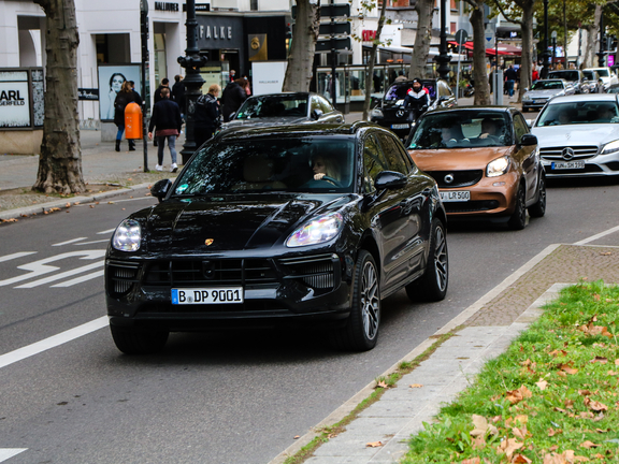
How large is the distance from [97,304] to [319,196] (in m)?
2.86

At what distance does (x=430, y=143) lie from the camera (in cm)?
1437

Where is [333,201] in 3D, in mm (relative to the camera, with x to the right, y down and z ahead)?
(168, -212, 7161)

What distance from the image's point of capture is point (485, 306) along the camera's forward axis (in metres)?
8.15

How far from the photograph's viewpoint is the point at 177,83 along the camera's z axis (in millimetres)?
32925

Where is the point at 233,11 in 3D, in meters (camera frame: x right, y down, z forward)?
(-3.85, -11.23, 52.55)

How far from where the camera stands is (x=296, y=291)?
6.49m

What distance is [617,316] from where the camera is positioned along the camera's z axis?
23.1 ft

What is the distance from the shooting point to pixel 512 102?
198 feet

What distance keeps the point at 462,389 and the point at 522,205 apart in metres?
8.56

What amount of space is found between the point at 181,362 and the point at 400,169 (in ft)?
9.04

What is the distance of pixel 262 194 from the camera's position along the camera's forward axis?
24.4ft

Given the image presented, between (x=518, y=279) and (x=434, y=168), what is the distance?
423 centimetres

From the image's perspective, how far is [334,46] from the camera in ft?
92.5

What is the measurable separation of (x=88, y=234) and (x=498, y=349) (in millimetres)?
8801

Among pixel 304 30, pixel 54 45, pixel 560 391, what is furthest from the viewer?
pixel 304 30

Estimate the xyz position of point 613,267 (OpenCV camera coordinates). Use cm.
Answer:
(285, 34, 970)

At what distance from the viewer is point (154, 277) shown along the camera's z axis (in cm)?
662

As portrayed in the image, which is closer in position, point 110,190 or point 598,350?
point 598,350

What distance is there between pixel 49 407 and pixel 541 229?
901 cm

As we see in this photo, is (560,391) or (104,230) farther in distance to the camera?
(104,230)

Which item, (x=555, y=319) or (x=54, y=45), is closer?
(x=555, y=319)

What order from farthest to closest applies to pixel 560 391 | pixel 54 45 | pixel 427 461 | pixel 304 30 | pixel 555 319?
pixel 304 30 > pixel 54 45 > pixel 555 319 > pixel 560 391 > pixel 427 461
